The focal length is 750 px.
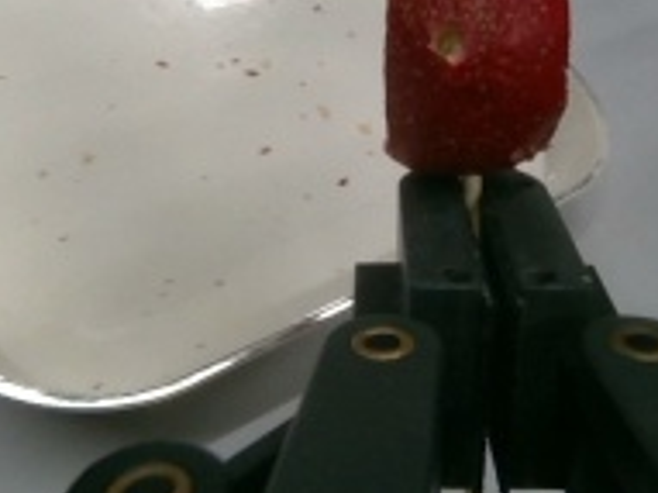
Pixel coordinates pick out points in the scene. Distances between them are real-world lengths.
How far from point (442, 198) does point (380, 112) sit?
0.092m

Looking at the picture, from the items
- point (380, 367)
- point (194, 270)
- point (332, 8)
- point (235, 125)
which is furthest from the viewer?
point (332, 8)

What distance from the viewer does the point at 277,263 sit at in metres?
0.151

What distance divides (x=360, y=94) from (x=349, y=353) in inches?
4.83

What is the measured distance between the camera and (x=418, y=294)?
0.252 feet

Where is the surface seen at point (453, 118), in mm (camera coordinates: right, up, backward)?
(15, 15, -88)

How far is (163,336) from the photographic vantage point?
0.452 ft

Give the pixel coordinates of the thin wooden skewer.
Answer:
[473, 194]

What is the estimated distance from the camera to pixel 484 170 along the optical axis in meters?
0.095

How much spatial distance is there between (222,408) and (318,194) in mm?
51

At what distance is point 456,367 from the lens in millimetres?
78

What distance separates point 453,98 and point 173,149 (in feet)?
0.289

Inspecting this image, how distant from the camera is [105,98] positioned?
0.164 meters

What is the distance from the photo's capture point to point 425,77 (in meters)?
0.086

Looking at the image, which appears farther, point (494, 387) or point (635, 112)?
point (635, 112)

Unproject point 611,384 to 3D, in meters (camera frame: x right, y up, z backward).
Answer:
(0.025, -0.012, -0.064)

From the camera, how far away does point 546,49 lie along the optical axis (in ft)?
0.277

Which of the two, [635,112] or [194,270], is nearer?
[194,270]
